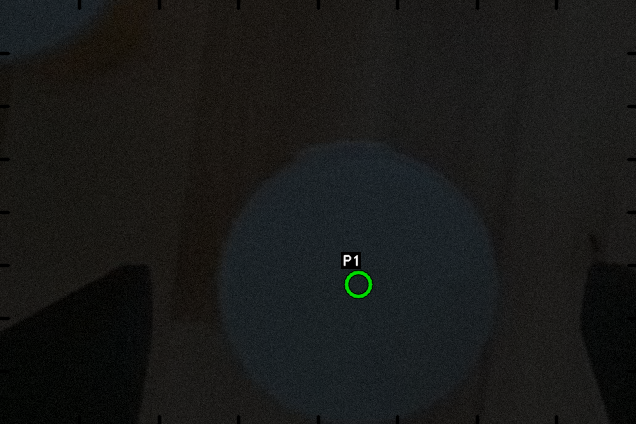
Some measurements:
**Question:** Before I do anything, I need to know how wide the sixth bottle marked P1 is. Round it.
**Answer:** 4 centimetres.

